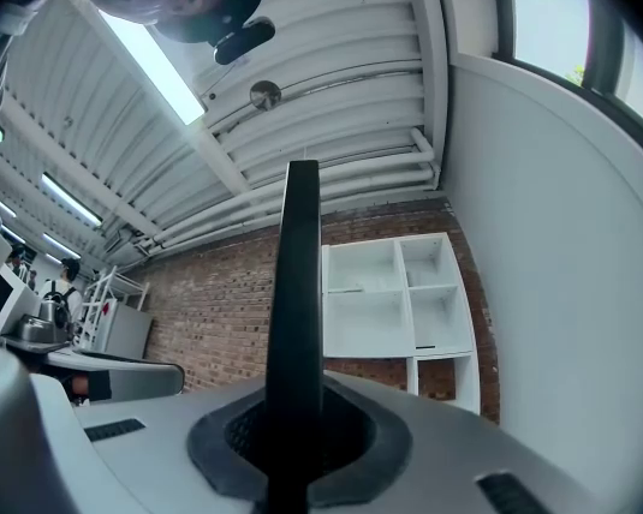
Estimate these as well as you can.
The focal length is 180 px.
Question: Where along the depth axis is the surface at (454, 328), counting from the camera, in inches?
Answer: 31.9 in

Question: Next, the distance between the surface at (350, 368) and the surface at (154, 317). (in inches)
Answer: 101.7 in

Question: How far away from the viewer does the surface at (396, 177) sit, in inches?
Answer: 53.2 in

